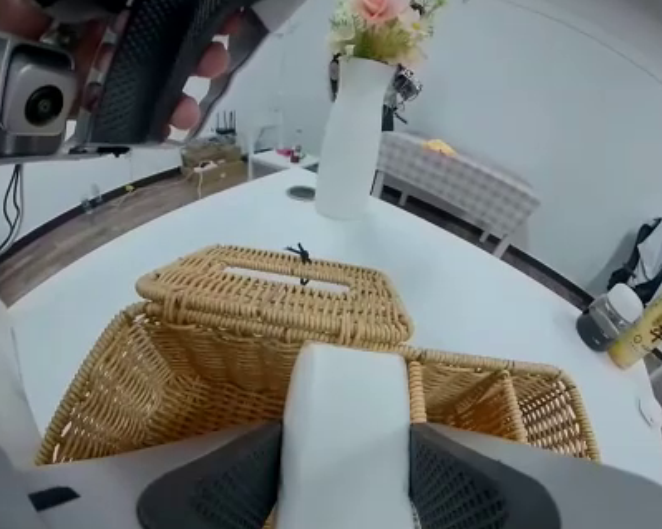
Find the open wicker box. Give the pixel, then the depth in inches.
(x=121, y=378), 4.5 inches
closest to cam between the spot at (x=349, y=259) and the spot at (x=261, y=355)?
spot at (x=261, y=355)
